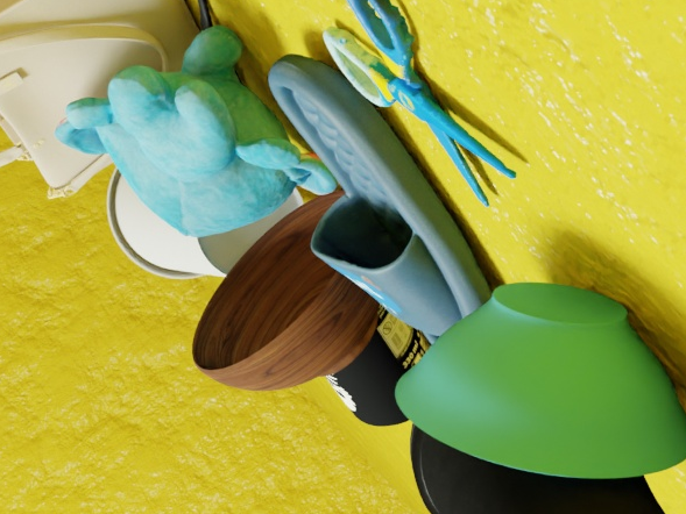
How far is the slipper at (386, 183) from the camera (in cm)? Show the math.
Opposite edges: (271, 66), (447, 330)
Actual size parallel to the image plane ~ 16.7 cm
Size in pixels = sqrt((447 - 271)**2 + (330 - 66)**2) = 317 px
Focal length ~ 1070 px
Depth = focal length * actual size / size in pixels = 1070 * 16.7 / 317 = 56.4 cm
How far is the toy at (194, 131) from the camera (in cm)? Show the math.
Opposite edges: (128, 66), (240, 228)
Actual size parallel to the image plane ~ 11.9 cm
Size in pixels = sqrt((240 - 128)**2 + (228 - 66)**2) = 197 px
Depth = focal length * actual size / size in pixels = 1070 * 11.9 / 197 = 64.6 cm
